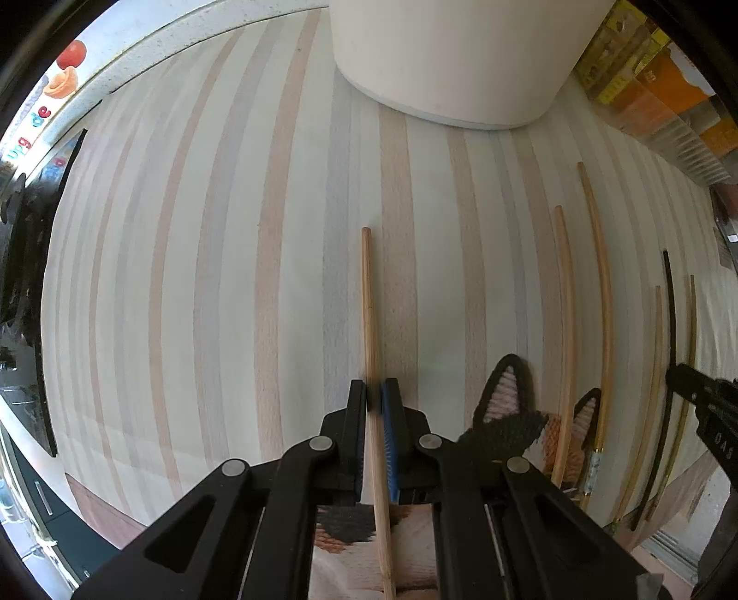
camera-to-point x=272, y=133 distance (inches): 4.9
pixel of the light wooden chopstick: x=368, y=305
measured distance point x=484, y=425 to point x=547, y=393 (inches): 1.4
